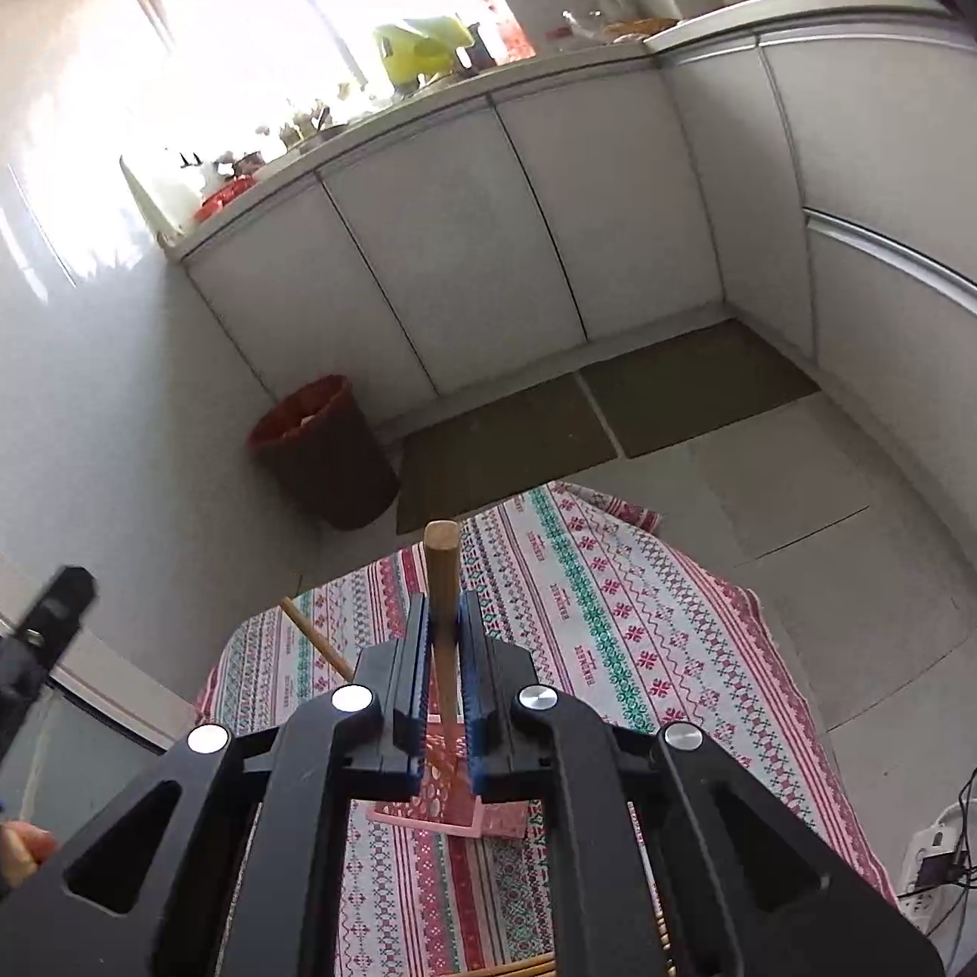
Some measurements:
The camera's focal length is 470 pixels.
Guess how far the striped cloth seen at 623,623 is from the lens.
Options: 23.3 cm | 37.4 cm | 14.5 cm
37.4 cm
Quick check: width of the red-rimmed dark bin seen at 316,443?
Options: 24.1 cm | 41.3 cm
24.1 cm
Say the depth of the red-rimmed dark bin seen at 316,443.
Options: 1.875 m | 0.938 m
0.938 m
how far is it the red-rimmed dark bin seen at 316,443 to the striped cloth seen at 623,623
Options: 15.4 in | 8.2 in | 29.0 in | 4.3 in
29.0 in
